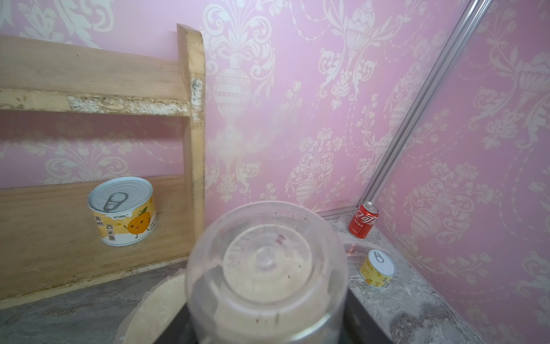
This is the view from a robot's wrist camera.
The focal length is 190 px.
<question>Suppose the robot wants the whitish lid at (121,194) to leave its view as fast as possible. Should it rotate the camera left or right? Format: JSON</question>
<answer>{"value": "right"}</answer>
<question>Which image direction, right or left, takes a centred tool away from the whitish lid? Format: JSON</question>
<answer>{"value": "right"}</answer>
